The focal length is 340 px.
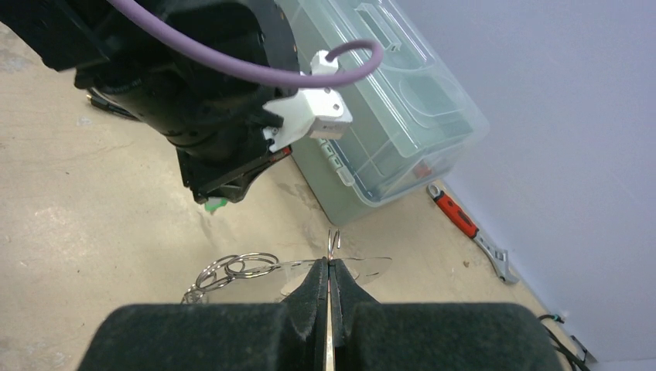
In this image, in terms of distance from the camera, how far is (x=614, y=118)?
1.692 ft

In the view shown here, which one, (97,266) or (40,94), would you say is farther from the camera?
(40,94)

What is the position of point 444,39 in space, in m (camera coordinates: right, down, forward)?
(0.211, -0.289, 0.639)

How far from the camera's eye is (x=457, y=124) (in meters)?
0.432

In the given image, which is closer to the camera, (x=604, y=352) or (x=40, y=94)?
(x=40, y=94)

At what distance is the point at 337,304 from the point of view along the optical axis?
0.086m

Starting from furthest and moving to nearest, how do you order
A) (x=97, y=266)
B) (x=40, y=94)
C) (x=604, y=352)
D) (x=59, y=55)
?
(x=604, y=352)
(x=40, y=94)
(x=97, y=266)
(x=59, y=55)

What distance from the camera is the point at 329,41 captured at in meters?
0.423

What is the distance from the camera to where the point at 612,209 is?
56.1cm

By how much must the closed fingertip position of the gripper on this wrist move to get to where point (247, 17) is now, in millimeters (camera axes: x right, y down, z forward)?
(-42, -114, 21)

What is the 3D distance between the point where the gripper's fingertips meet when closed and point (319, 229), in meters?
0.367

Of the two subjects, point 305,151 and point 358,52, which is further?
point 305,151

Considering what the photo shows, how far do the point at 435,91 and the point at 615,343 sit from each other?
2.047 feet

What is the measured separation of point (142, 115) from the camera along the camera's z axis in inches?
8.50

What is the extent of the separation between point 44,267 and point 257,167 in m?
0.249

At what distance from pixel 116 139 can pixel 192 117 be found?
0.285 metres

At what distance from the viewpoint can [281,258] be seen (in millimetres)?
462

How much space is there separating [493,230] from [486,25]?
403 mm

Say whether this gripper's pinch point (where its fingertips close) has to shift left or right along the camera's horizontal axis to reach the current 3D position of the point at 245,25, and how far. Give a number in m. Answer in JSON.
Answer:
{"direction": "left", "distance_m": 0.044}

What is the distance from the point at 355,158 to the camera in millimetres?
435

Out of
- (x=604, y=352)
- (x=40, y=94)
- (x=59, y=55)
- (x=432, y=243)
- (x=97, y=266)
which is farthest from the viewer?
(x=604, y=352)

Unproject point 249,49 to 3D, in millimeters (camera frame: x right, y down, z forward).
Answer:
(-45, -75, 179)

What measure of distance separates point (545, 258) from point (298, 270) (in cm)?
51.6

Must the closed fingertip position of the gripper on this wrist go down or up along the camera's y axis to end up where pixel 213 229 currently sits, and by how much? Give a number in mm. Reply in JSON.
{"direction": "down", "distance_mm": 26}

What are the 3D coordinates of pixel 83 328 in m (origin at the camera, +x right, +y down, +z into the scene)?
(-0.248, 0.137, 0.327)

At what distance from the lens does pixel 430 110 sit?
0.413 meters

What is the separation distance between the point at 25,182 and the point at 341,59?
384 millimetres
